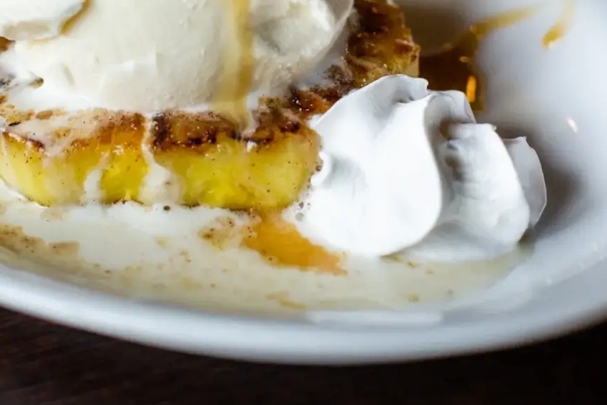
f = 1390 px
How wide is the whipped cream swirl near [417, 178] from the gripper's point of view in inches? 1.5 inches.
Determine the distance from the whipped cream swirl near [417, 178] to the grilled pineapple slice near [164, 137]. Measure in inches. 1.8 inches.
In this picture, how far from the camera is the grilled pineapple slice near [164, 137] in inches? 9.5 inches.
